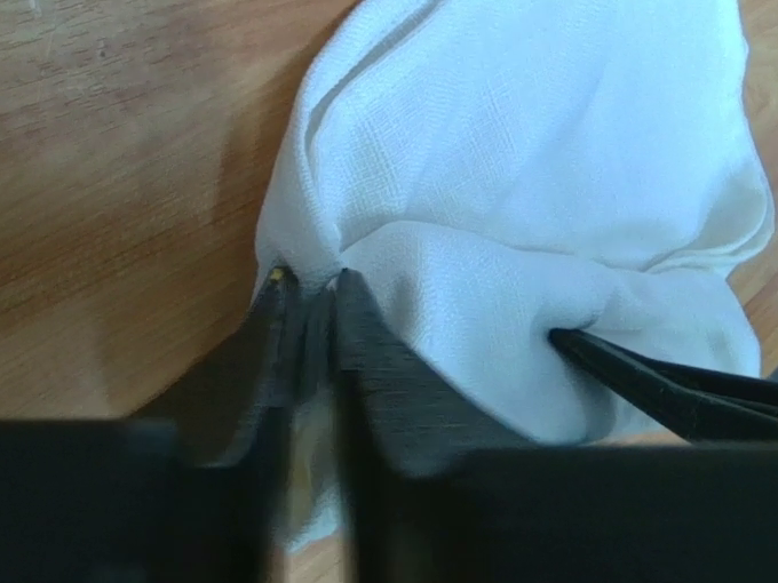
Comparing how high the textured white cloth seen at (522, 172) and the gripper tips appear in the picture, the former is higher.
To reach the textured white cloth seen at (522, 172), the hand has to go right.
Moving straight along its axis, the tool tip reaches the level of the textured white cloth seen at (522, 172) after 2.0 in.
